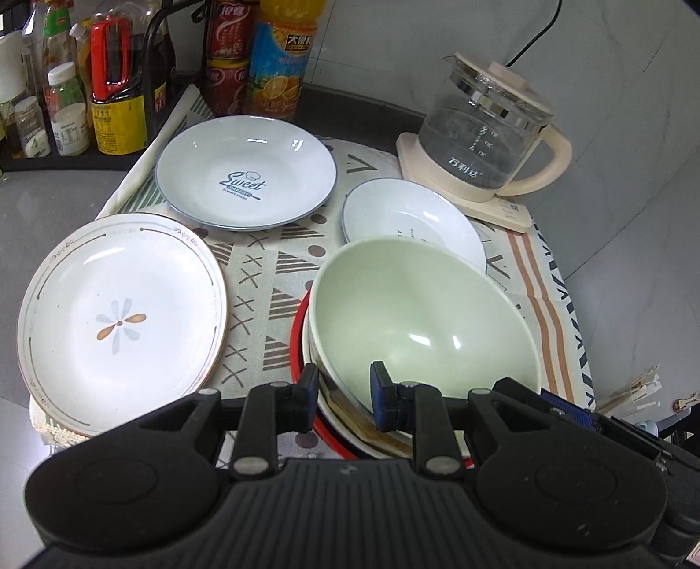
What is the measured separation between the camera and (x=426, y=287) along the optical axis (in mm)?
231

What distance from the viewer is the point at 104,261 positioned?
0.236 metres

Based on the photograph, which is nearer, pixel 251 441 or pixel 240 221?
pixel 251 441

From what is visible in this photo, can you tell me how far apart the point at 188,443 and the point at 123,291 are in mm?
236

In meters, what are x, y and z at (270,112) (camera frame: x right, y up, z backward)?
(-0.109, 0.237, -0.396)

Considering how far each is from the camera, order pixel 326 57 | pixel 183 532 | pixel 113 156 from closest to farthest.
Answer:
pixel 183 532, pixel 113 156, pixel 326 57

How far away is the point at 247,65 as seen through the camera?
0.360 m

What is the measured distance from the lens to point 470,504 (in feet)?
0.151

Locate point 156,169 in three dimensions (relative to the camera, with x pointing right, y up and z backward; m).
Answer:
(-0.195, 0.117, -0.276)

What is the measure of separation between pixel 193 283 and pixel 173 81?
0.328m

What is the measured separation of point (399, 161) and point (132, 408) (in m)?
0.434

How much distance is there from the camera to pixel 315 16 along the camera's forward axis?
0.297 meters

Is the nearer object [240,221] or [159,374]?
[159,374]

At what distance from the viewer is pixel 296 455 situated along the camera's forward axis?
0.215 m

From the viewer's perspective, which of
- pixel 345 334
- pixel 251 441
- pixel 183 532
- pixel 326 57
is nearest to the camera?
pixel 183 532

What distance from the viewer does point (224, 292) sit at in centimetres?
23.8

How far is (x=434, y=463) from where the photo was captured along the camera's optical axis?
0.197 feet

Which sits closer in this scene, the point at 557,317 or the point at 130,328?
the point at 130,328

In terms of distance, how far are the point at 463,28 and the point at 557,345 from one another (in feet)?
1.549

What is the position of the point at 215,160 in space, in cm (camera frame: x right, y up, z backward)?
(-15.8, 14.7, -34.5)

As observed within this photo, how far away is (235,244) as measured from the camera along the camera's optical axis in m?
0.300

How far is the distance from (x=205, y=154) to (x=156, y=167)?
7.4 centimetres

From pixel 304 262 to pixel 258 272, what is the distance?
0.046 meters
